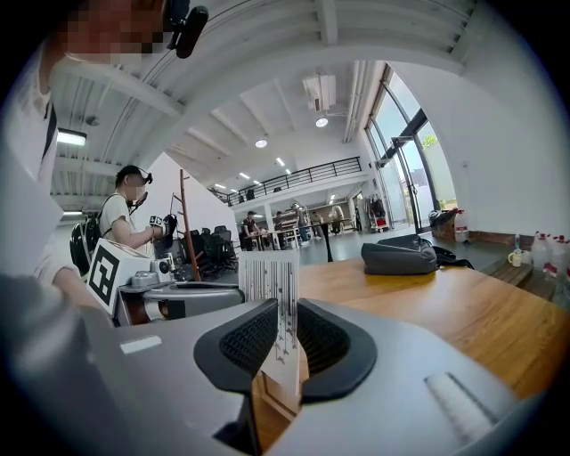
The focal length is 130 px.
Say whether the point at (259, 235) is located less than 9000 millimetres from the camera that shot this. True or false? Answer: true
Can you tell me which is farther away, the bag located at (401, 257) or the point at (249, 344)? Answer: the bag located at (401, 257)
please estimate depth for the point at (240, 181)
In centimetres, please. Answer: 601.8 centimetres
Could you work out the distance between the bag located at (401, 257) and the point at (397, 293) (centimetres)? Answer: 16.2 centimetres
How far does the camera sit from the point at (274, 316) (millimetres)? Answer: 96 millimetres
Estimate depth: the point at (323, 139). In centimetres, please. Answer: 509.1 centimetres
